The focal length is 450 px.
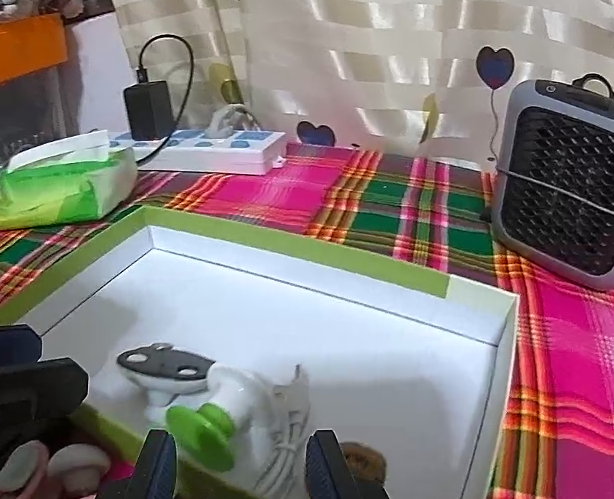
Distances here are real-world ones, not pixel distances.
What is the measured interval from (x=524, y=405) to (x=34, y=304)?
26.8cm

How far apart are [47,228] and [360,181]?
0.295 m

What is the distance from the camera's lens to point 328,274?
0.254 meters

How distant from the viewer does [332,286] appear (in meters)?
0.256

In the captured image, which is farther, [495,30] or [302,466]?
[495,30]

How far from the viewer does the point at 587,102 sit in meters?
0.243

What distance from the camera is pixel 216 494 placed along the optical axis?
130 mm

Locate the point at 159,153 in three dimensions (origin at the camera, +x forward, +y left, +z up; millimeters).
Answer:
(459, 154, 107)

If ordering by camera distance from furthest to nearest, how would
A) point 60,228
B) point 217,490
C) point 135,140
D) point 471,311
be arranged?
point 135,140, point 60,228, point 471,311, point 217,490

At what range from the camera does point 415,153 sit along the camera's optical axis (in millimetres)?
497

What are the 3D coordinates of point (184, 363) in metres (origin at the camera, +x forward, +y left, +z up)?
(0.189, 0.054, -0.050)

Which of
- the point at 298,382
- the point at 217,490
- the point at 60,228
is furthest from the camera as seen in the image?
the point at 60,228

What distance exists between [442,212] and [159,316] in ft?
0.820

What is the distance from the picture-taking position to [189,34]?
478mm

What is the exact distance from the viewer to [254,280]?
0.899 feet

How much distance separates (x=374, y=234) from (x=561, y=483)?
219 millimetres

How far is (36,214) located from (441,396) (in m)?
0.346

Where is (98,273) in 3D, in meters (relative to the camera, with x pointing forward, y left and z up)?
(0.263, 0.132, -0.012)

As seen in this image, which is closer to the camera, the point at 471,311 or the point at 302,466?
the point at 302,466

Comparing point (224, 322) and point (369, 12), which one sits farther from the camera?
point (369, 12)

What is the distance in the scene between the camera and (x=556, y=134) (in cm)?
26.4

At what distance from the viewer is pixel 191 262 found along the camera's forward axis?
291 millimetres

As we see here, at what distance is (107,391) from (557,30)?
0.489 meters
